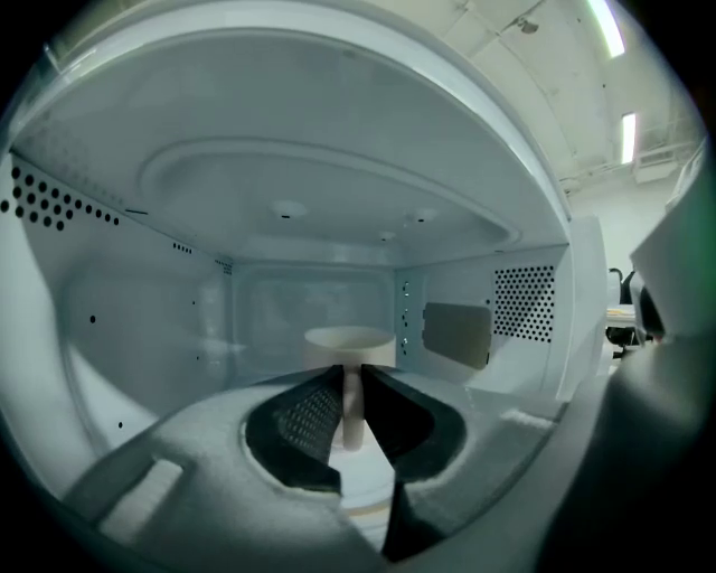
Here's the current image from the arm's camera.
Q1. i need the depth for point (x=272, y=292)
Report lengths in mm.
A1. Roughly 250 millimeters from the viewpoint.

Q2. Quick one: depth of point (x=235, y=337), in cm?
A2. 22.4 centimeters.

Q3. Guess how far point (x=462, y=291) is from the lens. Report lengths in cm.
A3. Depth: 18.2 centimeters.

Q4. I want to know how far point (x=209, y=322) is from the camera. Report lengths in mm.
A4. The camera is 177 millimeters from point (x=209, y=322).

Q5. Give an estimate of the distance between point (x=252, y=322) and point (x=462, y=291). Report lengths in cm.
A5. Around 29.8 centimeters.

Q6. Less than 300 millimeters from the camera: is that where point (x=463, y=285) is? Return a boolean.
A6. True

